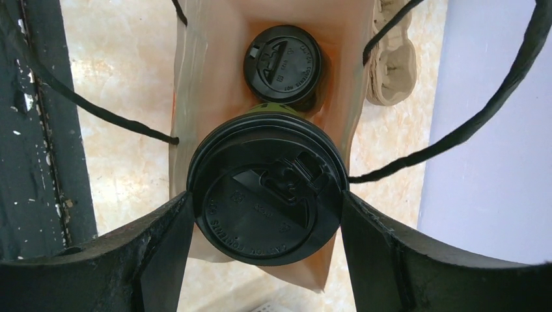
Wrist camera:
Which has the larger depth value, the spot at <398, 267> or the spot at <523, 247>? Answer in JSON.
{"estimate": "spot at <523, 247>"}
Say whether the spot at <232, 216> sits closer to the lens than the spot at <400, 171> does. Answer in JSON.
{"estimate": true}
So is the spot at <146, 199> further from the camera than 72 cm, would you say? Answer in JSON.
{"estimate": false}
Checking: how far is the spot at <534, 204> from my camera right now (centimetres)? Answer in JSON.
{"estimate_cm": 53.4}
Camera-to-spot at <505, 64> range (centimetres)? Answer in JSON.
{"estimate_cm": 54.7}
